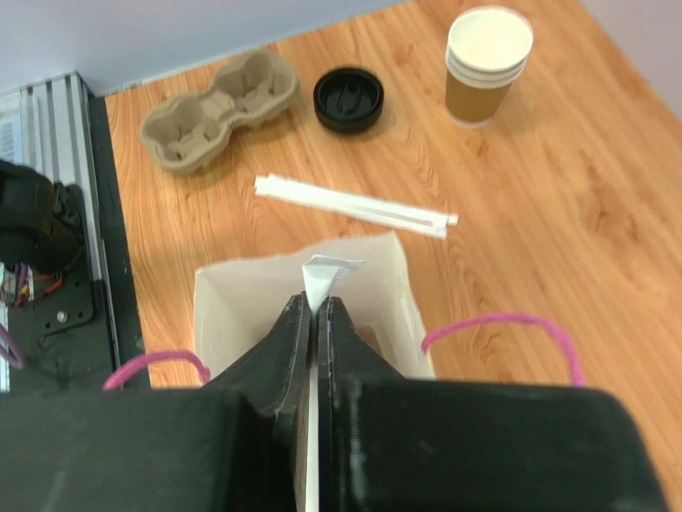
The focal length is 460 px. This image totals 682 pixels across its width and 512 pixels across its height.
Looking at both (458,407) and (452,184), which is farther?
(452,184)

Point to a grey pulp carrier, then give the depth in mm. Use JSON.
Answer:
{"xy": [222, 96], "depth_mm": 586}

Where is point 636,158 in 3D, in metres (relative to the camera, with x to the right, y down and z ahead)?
(0.360, -0.119, 0.576)

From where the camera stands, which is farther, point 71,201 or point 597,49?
point 597,49

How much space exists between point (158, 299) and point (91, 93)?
41.7 centimetres

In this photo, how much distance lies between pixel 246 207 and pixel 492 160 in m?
0.315

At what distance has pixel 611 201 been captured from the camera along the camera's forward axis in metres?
0.556

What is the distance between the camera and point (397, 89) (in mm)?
638

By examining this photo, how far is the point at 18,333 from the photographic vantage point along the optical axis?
1.688 feet

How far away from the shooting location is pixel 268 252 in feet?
1.807

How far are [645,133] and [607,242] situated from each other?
16.6 centimetres

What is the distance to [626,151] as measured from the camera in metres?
0.581

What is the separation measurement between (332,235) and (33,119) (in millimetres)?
491

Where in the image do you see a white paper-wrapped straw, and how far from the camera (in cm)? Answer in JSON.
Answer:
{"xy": [329, 269], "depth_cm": 13.4}

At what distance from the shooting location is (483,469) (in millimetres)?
31

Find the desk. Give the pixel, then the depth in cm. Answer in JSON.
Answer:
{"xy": [611, 213], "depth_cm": 54.9}

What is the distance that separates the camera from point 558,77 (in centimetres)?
63.2

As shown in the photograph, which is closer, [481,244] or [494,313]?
[494,313]

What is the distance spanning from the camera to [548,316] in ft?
1.658

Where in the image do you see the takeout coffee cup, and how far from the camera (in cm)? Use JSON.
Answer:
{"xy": [488, 64], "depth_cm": 49.7}

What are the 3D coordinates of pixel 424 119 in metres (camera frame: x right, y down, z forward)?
(0.110, -0.182, 0.616)

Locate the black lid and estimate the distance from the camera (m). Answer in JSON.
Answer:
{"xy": [347, 99], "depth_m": 0.604}
